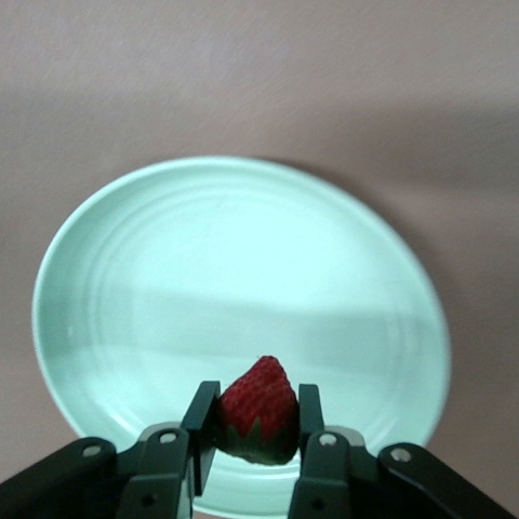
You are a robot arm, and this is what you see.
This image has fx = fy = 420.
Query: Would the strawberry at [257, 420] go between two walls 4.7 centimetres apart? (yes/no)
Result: yes
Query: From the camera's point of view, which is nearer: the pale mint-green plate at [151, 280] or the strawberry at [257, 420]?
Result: strawberry
